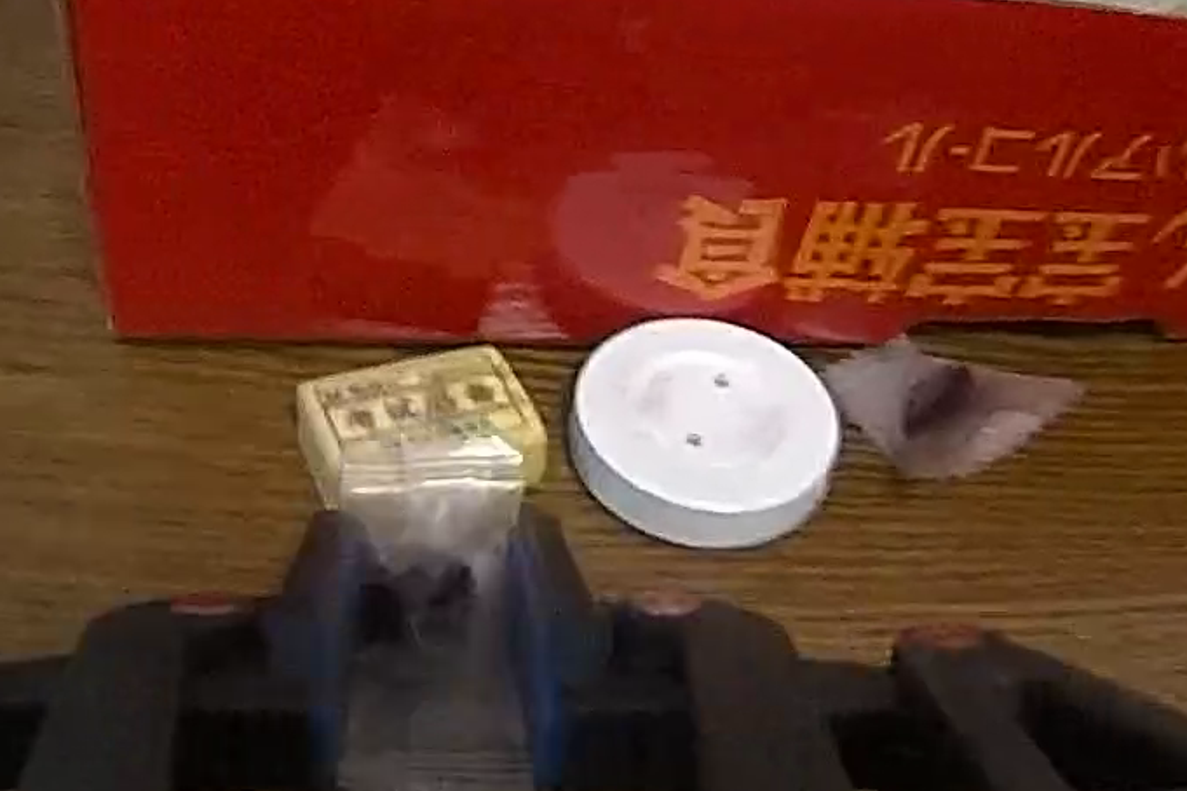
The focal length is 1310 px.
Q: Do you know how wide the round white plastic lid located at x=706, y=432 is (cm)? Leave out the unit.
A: 4.0
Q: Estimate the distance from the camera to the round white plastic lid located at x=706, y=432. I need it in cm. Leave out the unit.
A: 19.0
